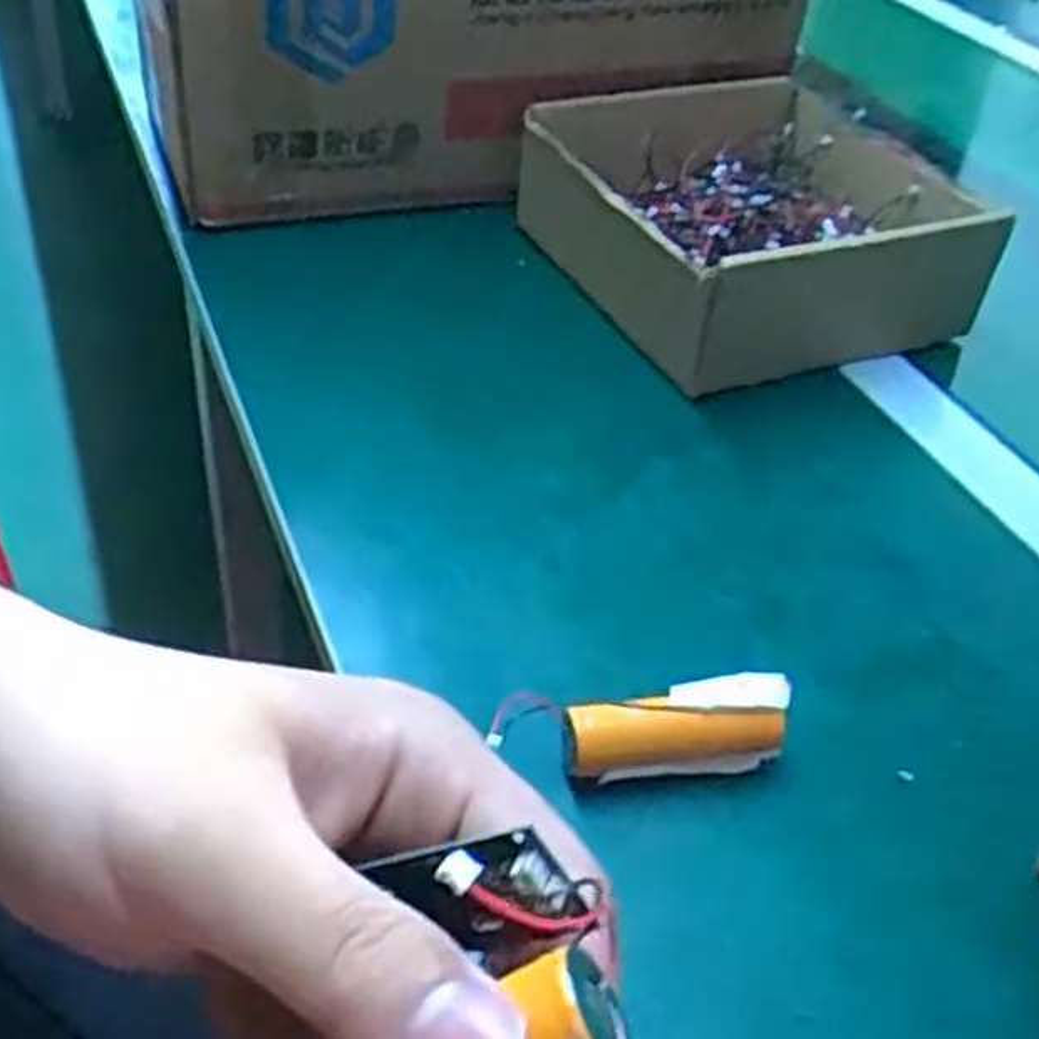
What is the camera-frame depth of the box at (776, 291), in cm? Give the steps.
Edges: (554, 264), (1011, 214)
Real size across the view: about 25.1 cm
Size in the image = sqrt((1011 - 554)^2 + (264 - 214)^2) = 460 px
Focal length: about 1170 px
Depth = focal length * real size / size in the image = 1170 * 25.1 / 460 = 63.8 cm
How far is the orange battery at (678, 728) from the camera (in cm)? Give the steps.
Edges: (568, 736), (786, 719)
Real size across the view: about 7.2 cm
Size in the image = sqrt((786 - 568)^2 + (736 - 719)^2) = 219 px
Depth = focal length * real size / size in the image = 1170 * 7.2 / 219 = 38.5 cm
